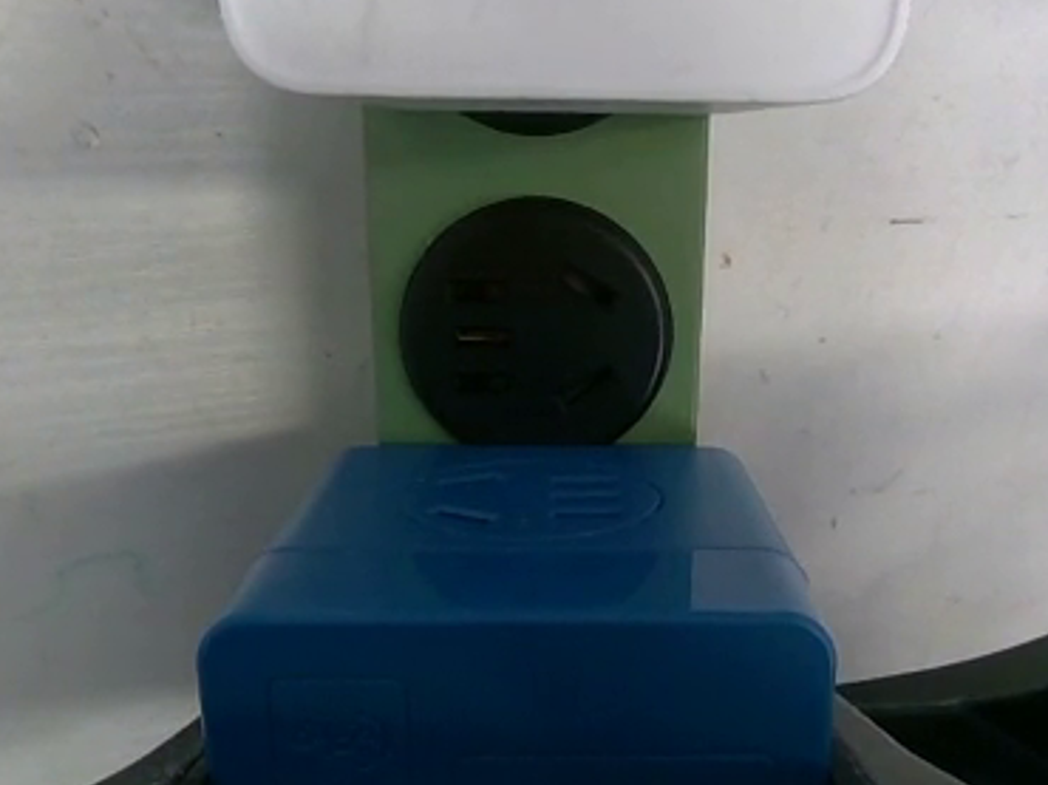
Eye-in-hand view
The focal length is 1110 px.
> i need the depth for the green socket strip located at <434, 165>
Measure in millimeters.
The green socket strip located at <434, 165> sits about 141 millimeters away.
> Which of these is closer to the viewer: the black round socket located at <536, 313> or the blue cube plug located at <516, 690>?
The closer one is the blue cube plug.
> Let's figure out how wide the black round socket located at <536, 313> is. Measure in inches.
It's about 1.4 inches across.
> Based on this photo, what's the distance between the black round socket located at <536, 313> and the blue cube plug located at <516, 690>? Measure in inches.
They're about 2.4 inches apart.
